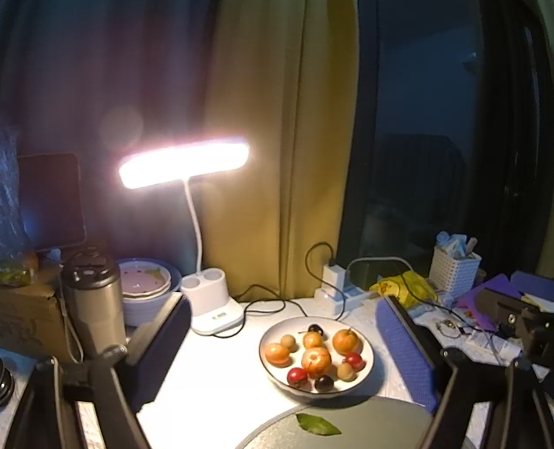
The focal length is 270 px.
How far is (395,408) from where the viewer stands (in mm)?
276

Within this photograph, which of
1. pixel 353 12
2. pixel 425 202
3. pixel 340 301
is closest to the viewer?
pixel 353 12

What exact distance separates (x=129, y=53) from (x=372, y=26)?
0.53 metres

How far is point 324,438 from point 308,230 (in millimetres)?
369

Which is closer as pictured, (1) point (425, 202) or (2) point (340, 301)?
(2) point (340, 301)

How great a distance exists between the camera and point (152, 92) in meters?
0.39

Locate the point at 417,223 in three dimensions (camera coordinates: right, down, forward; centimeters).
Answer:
(40.8, -0.5, 70.5)

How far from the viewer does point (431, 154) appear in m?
0.66

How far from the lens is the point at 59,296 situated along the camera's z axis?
24.9cm

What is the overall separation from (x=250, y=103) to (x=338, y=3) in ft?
0.84

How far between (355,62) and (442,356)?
0.44 metres

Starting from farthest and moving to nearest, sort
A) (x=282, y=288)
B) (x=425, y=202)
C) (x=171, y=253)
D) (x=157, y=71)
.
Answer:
(x=425, y=202) → (x=282, y=288) → (x=171, y=253) → (x=157, y=71)

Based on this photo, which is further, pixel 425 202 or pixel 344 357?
pixel 425 202

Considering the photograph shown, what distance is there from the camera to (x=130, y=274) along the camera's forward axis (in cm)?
44.3

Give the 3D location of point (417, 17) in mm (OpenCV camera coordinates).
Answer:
(401, -602, 519)

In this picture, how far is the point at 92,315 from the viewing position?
0.27 meters

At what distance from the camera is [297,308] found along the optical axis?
1.765 feet

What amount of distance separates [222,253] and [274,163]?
197 millimetres

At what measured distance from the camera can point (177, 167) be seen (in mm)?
290

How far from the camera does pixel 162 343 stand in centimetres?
8.3

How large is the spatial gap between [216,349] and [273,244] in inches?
8.58

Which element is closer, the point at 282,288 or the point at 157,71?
the point at 157,71

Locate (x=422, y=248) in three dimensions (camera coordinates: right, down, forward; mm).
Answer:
(452, 72, 746)
